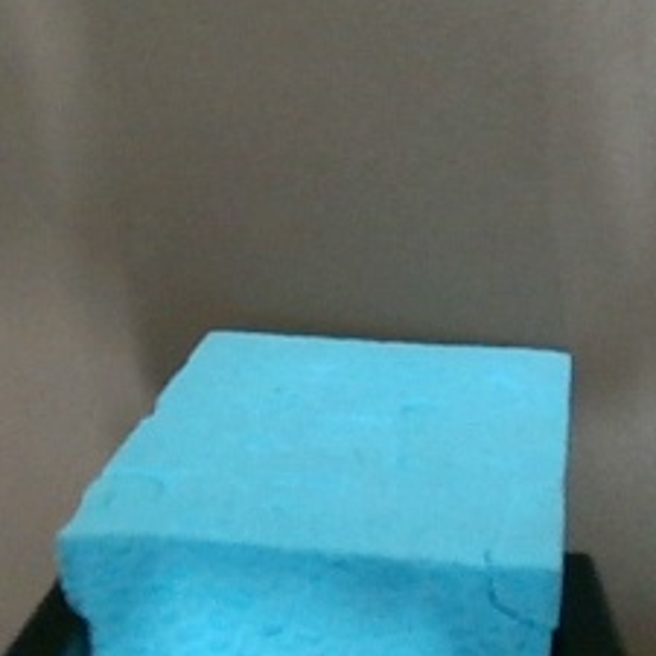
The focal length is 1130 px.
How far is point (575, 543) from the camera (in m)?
0.187
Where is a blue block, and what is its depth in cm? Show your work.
Pixel: (310, 567)
Edges: (88, 618), (555, 618)
Apparent span = 555 − 88 = 467 px
True span ≈ 5.3 cm
Distance from the camera = focal length × true span / apparent span = 1130 × 5.3 / 467 = 12.8 cm
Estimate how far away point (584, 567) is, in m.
0.152
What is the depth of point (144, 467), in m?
0.140
